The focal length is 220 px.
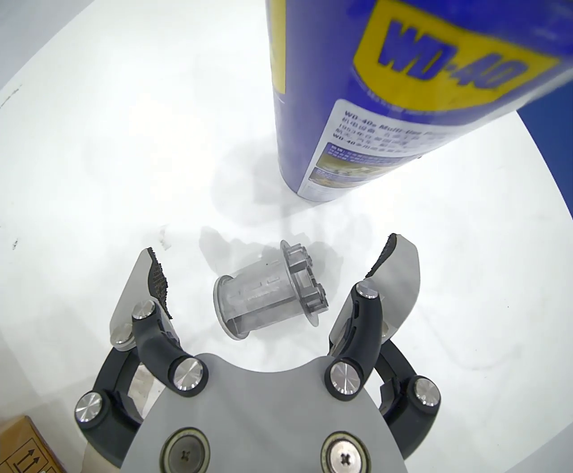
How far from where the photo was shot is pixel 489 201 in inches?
5.99

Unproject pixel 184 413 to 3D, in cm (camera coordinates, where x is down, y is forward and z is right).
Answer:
(4.5, 5.3, -2.1)

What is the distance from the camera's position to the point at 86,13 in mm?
169

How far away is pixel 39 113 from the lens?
17.9 cm

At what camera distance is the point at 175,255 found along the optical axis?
176 millimetres

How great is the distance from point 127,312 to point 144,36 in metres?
0.22

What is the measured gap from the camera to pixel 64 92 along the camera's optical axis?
17.6 cm

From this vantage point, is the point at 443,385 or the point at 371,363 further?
the point at 443,385

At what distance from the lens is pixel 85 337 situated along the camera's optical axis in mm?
186

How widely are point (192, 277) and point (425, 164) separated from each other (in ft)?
0.67

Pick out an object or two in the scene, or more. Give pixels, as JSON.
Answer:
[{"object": "blue spray can", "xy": [358, 88]}, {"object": "small metal cylinder", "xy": [268, 296]}]

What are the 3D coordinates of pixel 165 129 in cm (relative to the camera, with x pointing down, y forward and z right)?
(-8.2, 17.1, -8.5)

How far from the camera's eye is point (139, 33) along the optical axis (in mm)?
168

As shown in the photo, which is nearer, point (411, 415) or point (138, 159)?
point (411, 415)

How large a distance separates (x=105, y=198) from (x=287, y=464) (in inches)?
8.28

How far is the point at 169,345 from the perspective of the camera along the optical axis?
70 mm

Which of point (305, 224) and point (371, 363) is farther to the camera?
point (305, 224)

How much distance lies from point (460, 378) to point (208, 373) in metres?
0.22
